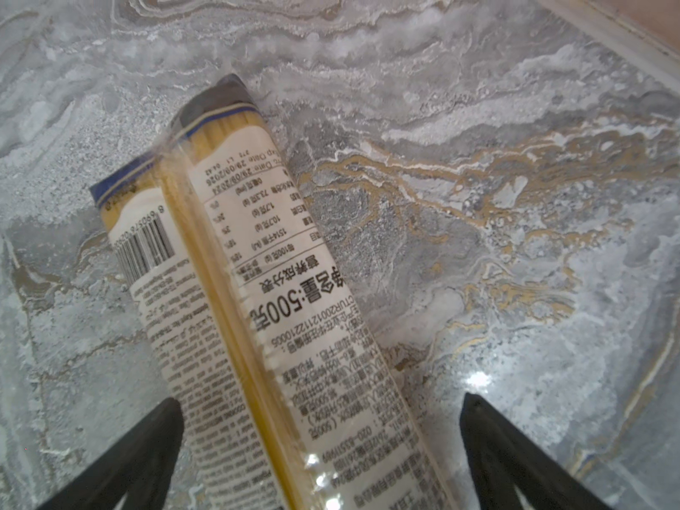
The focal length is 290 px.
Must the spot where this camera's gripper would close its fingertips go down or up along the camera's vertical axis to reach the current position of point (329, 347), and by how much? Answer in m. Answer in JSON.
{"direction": "up", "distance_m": 0.017}

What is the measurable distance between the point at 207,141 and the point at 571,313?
15.9 cm

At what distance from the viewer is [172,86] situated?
0.142 meters

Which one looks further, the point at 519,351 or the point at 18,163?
the point at 18,163

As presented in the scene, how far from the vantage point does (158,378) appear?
0.130 m

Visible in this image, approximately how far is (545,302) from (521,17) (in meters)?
0.118

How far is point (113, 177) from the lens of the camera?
11.7 cm

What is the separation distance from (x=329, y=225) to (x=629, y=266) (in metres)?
0.119

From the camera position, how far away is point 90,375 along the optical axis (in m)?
0.132

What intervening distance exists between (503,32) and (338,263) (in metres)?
0.122

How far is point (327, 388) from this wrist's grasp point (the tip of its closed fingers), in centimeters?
0.9

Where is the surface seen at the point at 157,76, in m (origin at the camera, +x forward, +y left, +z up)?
(0.143, 0.098, 0.089)

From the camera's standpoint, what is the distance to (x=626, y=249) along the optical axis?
121mm

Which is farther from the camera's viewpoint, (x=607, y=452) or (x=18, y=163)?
(x=18, y=163)

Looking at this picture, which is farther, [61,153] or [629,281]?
[61,153]

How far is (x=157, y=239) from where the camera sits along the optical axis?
0.110 metres

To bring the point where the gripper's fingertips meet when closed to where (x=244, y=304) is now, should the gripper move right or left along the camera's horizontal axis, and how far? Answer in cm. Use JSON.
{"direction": "left", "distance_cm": 2.7}

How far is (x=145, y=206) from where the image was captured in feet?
0.367

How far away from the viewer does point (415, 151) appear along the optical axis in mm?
130

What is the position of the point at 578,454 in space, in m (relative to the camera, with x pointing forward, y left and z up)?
(0.116, -0.089, -0.071)

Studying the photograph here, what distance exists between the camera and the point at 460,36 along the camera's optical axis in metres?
0.133

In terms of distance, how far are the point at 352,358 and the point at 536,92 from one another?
0.431ft

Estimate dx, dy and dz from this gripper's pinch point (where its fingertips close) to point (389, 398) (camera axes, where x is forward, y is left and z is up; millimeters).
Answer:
(11, -26, 0)

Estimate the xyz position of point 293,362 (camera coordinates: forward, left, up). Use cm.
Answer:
(10.1, 1.7, -3.6)

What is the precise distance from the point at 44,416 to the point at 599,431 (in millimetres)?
247
